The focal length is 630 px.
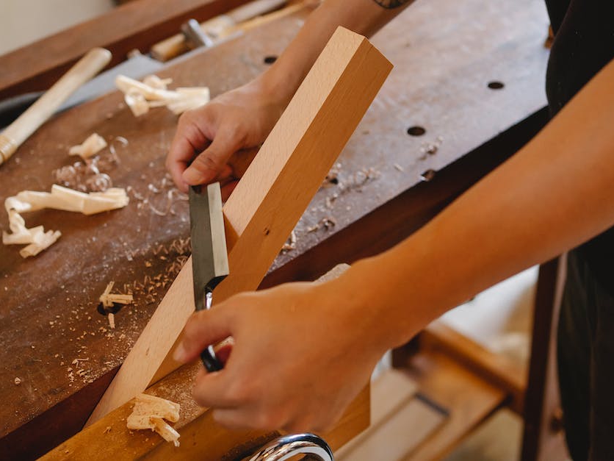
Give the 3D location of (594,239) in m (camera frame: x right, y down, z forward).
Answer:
(0.35, 0.01, 0.77)

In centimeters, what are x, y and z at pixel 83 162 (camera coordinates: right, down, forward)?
(-35, -11, 100)

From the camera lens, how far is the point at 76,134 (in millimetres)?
1058

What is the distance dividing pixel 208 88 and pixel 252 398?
31.0 inches

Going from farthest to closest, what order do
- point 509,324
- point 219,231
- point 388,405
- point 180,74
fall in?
point 509,324
point 388,405
point 180,74
point 219,231

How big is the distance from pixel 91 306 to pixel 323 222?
30cm

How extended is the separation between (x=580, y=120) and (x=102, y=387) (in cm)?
54

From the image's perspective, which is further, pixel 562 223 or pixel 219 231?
pixel 219 231

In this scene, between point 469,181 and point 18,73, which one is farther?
point 18,73

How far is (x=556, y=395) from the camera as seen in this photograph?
1549 mm

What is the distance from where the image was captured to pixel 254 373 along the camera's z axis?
0.46 m

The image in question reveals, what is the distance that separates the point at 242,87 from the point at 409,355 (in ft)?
3.85

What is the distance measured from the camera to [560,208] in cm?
44

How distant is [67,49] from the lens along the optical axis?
4.37 feet

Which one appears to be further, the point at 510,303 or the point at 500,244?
the point at 510,303

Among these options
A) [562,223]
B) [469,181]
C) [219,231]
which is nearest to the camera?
[562,223]

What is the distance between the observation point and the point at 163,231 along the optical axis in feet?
2.77

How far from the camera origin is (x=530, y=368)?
151 cm

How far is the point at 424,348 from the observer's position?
1.81 meters

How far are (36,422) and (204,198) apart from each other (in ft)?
0.95

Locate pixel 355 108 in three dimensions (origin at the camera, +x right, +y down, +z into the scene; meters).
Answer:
(0.05, -0.13, 0.65)

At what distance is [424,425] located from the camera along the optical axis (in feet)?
5.35

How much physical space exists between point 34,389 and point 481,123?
70 cm
